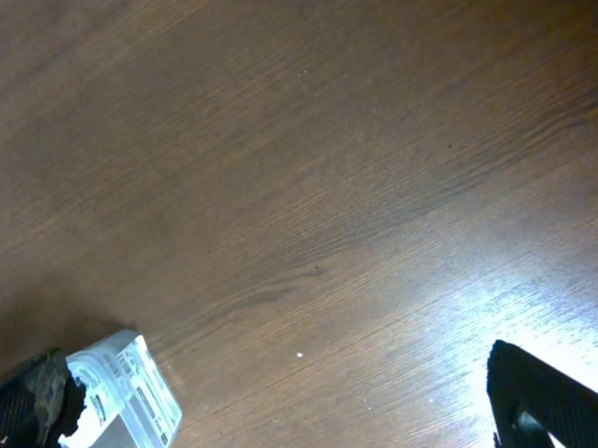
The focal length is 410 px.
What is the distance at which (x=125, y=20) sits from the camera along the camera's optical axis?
0.376 metres

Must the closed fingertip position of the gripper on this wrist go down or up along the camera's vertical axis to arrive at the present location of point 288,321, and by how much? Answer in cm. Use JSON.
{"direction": "down", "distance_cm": 6.1}

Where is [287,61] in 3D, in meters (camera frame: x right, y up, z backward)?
(-0.012, 0.153, -0.380)

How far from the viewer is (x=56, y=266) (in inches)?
15.33

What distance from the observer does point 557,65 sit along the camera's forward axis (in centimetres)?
38.3

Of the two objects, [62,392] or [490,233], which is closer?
[62,392]

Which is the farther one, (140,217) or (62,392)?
(140,217)

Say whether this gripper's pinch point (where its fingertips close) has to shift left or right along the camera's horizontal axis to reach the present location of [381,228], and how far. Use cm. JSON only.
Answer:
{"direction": "right", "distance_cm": 8.6}

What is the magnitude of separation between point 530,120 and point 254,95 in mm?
253

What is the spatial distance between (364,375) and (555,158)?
26.7 cm

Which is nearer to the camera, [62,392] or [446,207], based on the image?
[62,392]

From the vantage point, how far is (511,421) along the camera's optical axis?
87mm

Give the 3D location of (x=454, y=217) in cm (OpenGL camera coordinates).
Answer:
(14.3, 0.6, -39.0)

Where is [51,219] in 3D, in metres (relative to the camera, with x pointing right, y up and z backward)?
(-0.250, 0.004, -0.387)

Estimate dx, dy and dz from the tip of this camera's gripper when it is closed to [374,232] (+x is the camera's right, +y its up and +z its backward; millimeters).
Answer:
(79, 27, -296)

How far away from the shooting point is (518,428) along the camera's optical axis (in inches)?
3.38

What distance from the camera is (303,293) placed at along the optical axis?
39.3 centimetres

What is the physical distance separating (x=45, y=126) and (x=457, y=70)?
1.314 ft

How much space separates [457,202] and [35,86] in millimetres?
426

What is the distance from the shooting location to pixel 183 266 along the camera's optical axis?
390 millimetres

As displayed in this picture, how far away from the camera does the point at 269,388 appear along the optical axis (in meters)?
0.399

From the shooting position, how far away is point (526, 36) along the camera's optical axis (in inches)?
15.00

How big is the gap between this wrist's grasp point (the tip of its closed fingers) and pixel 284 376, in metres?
0.325

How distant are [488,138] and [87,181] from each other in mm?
385

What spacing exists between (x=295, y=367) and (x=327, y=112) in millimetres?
248
